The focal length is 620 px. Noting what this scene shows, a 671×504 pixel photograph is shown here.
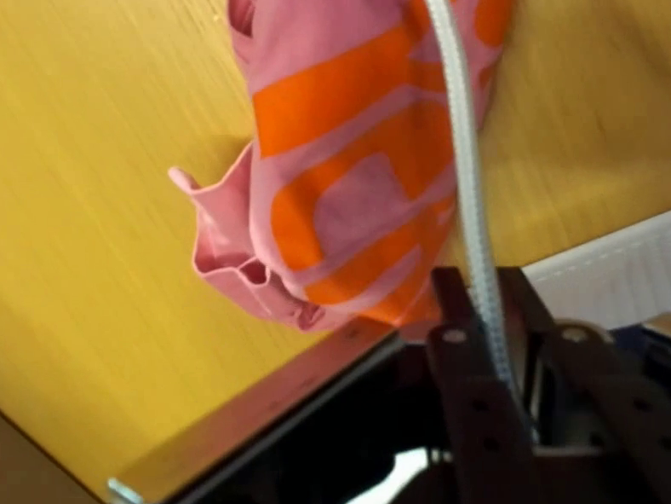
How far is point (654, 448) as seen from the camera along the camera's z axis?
0.083m

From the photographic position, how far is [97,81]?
0.287 m

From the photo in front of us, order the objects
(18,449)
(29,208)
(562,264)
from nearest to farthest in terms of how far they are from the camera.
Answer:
(562,264), (29,208), (18,449)

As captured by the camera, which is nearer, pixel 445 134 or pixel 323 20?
pixel 323 20

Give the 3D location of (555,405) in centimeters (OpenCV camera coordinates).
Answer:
(4.1, 2.9, 11.4)

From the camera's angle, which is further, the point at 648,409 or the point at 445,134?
the point at 445,134

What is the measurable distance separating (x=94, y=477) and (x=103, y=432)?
0.148ft

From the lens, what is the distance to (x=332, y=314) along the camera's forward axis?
0.268 metres

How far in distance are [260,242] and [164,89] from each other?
0.109m

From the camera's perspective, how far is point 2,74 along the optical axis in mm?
302

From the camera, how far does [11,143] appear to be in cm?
31.9

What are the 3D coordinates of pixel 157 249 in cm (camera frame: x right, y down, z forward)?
(-8.9, -0.1, 32.0)

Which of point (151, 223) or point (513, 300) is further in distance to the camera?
point (151, 223)

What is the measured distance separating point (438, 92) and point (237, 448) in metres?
0.148

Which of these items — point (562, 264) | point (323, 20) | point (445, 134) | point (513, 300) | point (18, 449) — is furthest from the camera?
point (18, 449)

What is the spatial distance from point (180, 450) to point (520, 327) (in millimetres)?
75

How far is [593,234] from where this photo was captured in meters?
0.245

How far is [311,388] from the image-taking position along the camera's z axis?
0.109 metres

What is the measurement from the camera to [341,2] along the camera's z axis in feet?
0.605

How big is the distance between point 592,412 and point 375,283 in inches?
4.89

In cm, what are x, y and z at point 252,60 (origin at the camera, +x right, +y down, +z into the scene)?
(-2.5, -5.9, 19.4)

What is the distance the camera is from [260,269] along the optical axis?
269 millimetres

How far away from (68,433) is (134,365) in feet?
0.288
